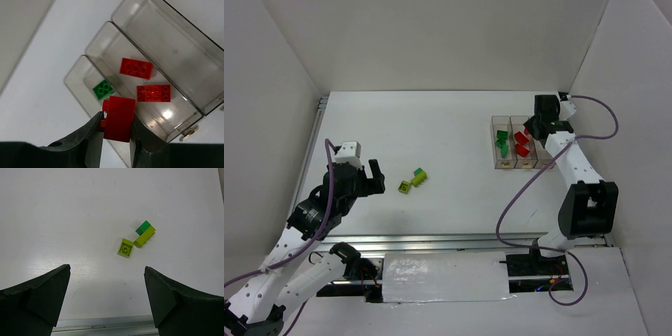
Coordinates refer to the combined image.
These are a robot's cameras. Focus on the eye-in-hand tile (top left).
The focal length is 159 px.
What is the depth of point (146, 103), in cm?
32.2
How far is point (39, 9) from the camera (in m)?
0.409
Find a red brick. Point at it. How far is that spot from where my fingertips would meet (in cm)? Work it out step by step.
Where the fingertips would meet: pixel (116, 116), depth ≈ 14.9 cm
Red brick: pixel (119, 117), depth ≈ 12.5 cm
Forward = object depth - fingertip depth = 12.5 - 14.9 = -2.4 cm
Right of the fingertips ≈ 0.4 cm
Down from the fingertips ≈ -0.1 cm
Total distance = sqrt(forward^2 + right^2 + down^2) = sqrt((-2.4)^2 + 0.4^2 + (-0.1)^2) = 2.4 cm
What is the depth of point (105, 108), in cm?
13.1
